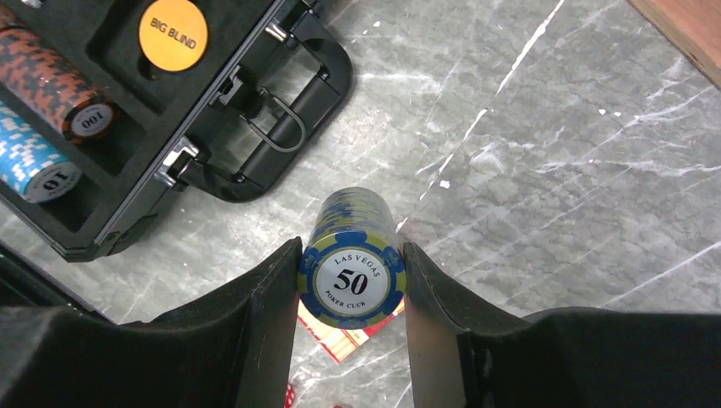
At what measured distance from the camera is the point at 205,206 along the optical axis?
294 mm

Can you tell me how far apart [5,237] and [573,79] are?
1.560 feet

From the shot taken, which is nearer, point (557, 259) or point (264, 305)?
point (264, 305)

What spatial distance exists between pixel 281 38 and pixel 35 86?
0.504 ft

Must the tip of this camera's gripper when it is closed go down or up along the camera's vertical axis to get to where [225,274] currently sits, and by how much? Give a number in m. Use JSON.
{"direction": "down", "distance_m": 0.040}

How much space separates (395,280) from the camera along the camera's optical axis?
0.440 ft

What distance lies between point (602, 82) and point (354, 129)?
18.0 centimetres

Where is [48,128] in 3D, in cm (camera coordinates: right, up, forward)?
(-21.2, 4.9, 24.3)

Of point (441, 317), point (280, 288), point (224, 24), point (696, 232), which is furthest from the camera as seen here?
point (696, 232)

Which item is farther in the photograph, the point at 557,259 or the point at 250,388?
the point at 557,259

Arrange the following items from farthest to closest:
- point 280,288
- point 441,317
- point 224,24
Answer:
1. point 224,24
2. point 280,288
3. point 441,317

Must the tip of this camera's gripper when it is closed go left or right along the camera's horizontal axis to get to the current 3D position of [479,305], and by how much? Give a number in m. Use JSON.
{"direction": "right", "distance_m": 0.031}

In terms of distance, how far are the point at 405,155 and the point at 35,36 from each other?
257mm

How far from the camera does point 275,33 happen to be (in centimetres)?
22.8

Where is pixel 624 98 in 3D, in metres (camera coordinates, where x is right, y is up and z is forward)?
(0.182, 0.074, 0.259)

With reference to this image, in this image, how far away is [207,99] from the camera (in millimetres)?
233

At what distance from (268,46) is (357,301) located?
0.602 ft

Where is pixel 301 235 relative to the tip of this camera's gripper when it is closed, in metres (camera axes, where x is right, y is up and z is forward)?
(-0.046, -0.007, 0.140)

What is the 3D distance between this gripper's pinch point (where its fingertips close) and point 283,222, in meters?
0.153

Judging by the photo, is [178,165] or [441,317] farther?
[178,165]

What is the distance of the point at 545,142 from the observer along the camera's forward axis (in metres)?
0.266

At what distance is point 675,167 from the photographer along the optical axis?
0.260m

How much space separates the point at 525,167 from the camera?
0.883 ft

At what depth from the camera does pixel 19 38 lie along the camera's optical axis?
0.229m

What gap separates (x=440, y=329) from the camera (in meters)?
0.072

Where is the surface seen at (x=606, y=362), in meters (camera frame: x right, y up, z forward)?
(0.020, -0.013, 0.031)

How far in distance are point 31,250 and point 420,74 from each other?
357 millimetres
